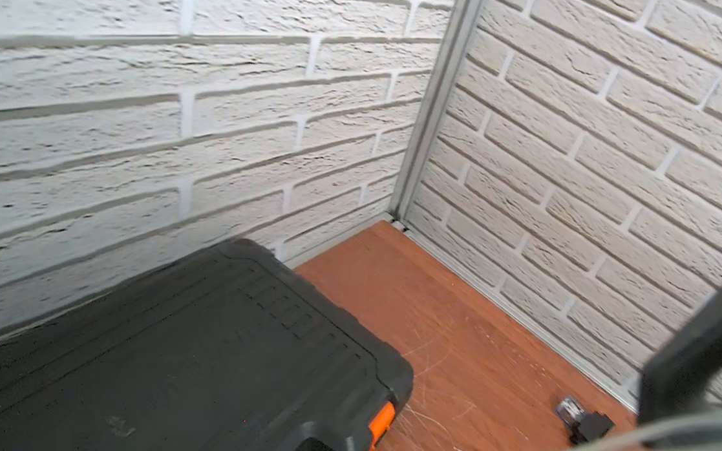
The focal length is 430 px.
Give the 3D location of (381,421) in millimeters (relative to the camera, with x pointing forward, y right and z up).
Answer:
(423, 23, -178)

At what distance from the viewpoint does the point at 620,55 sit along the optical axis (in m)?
0.533

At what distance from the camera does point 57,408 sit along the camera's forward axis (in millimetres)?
375

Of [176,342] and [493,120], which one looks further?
[493,120]

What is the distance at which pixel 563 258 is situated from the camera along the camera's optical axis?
67.5 centimetres

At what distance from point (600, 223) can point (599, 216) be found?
0.011m

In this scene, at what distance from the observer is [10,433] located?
35.6 centimetres

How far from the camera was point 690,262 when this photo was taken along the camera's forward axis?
21.44 inches

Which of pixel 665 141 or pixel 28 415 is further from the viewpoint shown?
pixel 665 141

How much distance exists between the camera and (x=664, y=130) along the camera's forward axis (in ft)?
1.711

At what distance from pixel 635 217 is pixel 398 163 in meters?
0.386

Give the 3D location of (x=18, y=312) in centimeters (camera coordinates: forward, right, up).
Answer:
(42.1, -28.0, -6.8)

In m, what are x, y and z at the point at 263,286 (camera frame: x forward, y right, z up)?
(0.508, -0.102, -0.064)

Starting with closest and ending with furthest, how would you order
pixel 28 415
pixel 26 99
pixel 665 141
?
pixel 26 99
pixel 28 415
pixel 665 141

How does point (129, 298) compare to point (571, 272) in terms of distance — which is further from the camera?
point (571, 272)

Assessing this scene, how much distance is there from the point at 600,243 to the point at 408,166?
34.6cm

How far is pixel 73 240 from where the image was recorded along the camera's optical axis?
41.7cm

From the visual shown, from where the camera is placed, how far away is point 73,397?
1.253 ft

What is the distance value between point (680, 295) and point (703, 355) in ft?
2.060

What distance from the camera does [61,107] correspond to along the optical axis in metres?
0.353

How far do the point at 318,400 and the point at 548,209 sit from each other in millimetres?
460

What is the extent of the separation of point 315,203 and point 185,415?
1.053 feet

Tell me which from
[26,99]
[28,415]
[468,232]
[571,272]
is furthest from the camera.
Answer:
[468,232]
